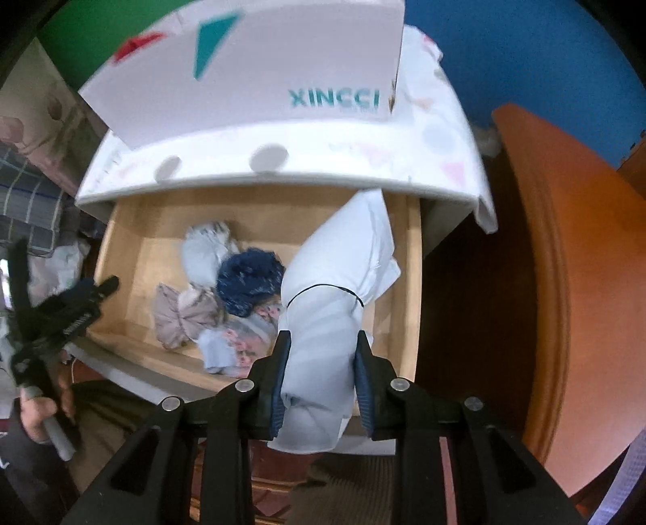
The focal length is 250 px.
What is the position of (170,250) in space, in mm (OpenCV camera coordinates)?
(-231, -35, 326)

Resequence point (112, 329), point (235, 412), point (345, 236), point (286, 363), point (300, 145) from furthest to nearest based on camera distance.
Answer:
point (112, 329), point (300, 145), point (345, 236), point (286, 363), point (235, 412)

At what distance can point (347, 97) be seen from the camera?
166 mm

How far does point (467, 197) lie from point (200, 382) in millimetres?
314

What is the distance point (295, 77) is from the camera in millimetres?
147

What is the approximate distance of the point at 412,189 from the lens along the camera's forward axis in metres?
0.17

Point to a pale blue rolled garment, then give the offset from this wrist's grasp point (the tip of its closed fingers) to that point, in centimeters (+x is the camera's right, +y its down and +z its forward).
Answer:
[335, 291], offset (0.6, -2.8, -0.3)

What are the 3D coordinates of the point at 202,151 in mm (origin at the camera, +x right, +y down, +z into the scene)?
(-114, -115, 194)

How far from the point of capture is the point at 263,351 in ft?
0.86

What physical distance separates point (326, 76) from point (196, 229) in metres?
0.24

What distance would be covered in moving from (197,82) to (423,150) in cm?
20.1

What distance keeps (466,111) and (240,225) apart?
0.57m

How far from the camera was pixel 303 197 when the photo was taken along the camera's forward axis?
32.4 centimetres

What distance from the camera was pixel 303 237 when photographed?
311mm

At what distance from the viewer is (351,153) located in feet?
0.59

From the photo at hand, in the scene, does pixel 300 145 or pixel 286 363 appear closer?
pixel 286 363

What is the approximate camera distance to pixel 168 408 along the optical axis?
2.42 inches

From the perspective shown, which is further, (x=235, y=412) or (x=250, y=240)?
(x=250, y=240)

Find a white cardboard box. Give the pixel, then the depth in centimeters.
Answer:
[259, 73], 14.2 centimeters
